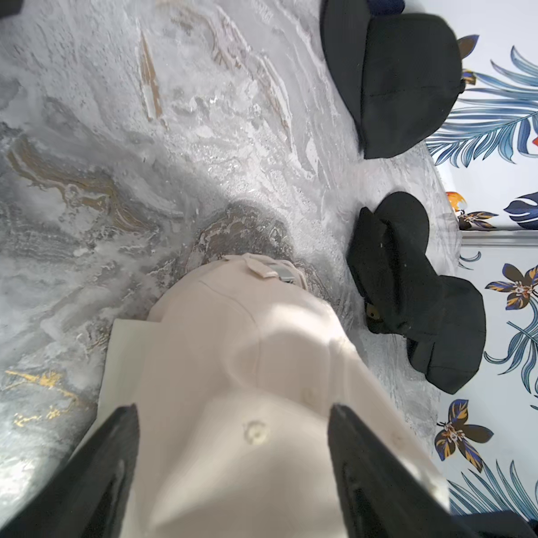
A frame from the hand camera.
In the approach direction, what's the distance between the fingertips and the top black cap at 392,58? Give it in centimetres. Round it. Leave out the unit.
34

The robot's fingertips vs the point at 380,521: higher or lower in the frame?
higher

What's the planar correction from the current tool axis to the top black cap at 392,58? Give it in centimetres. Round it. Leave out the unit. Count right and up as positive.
(18, 12)

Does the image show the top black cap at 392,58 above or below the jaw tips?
above

